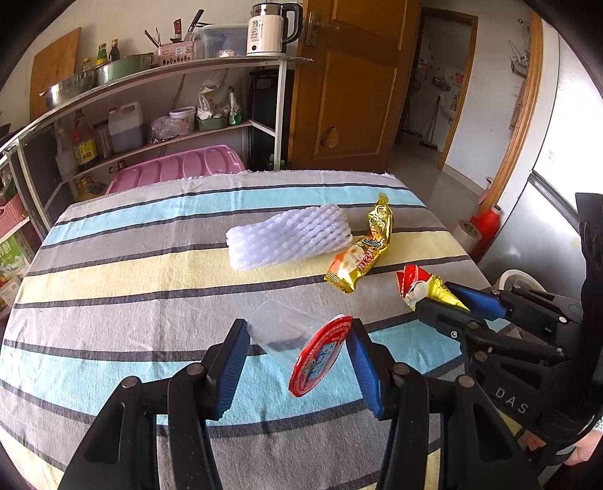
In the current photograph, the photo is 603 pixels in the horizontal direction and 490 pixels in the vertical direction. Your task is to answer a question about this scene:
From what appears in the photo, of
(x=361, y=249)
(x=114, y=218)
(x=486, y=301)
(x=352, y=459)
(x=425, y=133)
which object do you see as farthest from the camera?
(x=425, y=133)

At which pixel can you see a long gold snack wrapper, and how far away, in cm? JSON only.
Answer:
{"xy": [363, 252], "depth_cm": 18.6}

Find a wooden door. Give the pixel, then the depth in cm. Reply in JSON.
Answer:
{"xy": [350, 82], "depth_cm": 86.1}

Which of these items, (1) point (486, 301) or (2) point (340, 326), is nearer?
(2) point (340, 326)

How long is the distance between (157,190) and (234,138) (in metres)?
0.973

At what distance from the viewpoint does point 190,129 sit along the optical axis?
0.829 meters

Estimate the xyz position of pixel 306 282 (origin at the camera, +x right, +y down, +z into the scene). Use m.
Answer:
(0.006, 0.015, 0.184)

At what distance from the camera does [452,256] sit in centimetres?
22.5

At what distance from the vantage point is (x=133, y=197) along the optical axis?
25.3cm

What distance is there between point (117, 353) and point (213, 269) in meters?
0.107

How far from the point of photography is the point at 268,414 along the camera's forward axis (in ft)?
0.373

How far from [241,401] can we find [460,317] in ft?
0.457

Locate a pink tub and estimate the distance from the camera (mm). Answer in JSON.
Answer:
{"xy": [177, 172], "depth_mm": 693}

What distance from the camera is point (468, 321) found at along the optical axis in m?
0.106

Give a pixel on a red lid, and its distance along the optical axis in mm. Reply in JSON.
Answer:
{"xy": [322, 357], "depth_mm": 99}

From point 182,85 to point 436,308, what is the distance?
4.137 feet

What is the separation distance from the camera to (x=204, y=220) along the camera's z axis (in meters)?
0.227

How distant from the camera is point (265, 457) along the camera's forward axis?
0.310 ft

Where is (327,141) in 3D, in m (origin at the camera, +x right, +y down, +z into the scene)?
(0.147, -0.631, 1.069)

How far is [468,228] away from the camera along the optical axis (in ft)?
2.571

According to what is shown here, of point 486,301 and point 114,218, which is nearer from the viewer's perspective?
point 486,301

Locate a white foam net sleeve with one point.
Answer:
[290, 235]

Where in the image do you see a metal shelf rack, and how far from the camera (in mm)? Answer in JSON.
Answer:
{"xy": [280, 113], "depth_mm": 741}
